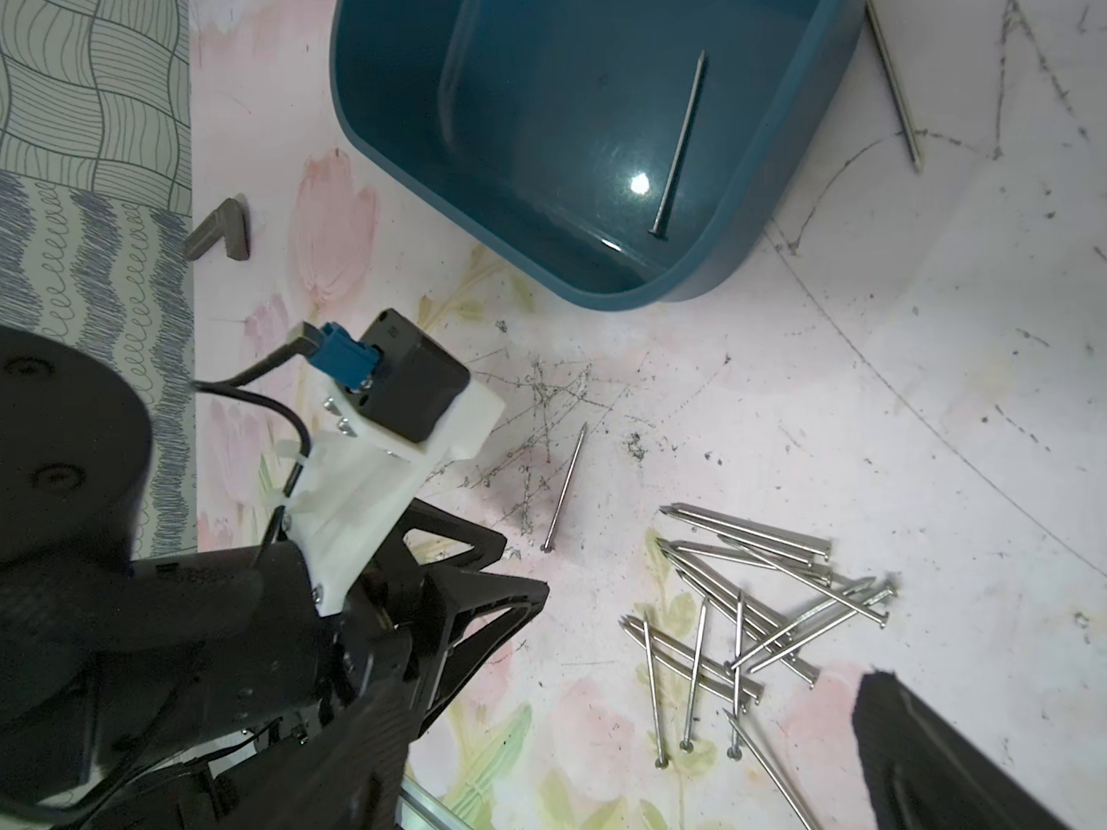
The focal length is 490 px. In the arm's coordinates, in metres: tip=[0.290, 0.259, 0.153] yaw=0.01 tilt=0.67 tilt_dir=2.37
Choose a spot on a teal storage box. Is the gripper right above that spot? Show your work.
Teal storage box: pixel (540, 112)
Spot straight below the gripper: (784, 547)
Gap right in the picture ≈ -0.128 m
Gap up in the picture ≈ 0.206 m
Picture right, in the arm's axes = (cos(yaw), sin(yaw)) = (cos(0.01), sin(0.01)) = (1.000, 0.010)
Picture up, in the arm's axes = (-sin(yaw), cos(yaw)) = (-0.010, 1.000)
Move = gap right · picture right + gap up · picture up = -0.128 · (1.000, 0.010) + 0.206 · (-0.010, 1.000) = (-0.130, 0.205) m
New position = tip + move = (0.290, 0.259) + (-0.130, 0.205) = (0.160, 0.464) m
Distance to move = √((-0.130)² + 0.205²) = 0.243 m
Lined up (within 0.02 m)? 0.243 ≥ 0.02, so no
